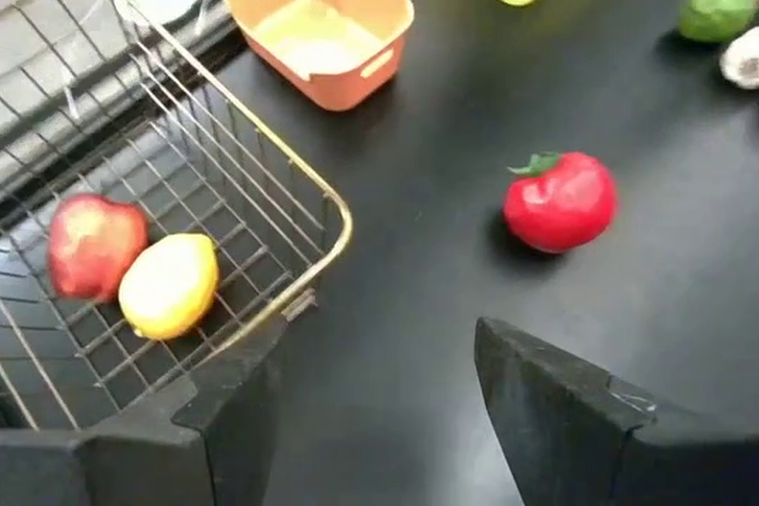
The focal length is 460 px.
Imagine someone sliding the red fruit seen at (x=561, y=195) over to the lemon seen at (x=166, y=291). Right or left, in the image?
Answer:
left
Quick one: the lemon narrower than 20 cm? True or false?
Answer:
true
Down or up in the picture: which way must the red fruit seen at (x=561, y=195) go to end up at the lemon?
Answer:
down
